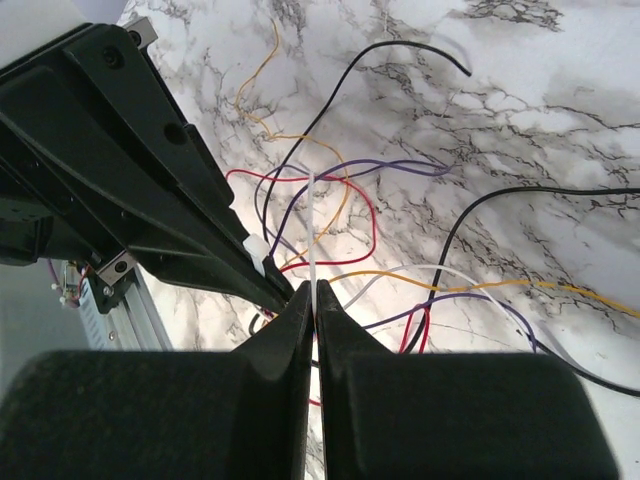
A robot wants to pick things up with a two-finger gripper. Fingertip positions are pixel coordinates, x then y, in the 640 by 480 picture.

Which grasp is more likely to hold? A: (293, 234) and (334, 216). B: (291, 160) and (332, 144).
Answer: A

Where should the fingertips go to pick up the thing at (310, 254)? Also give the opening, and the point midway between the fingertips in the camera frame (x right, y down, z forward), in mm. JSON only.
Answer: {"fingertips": [[300, 224], [327, 216]], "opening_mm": 26, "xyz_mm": [-6, -16, 302]}

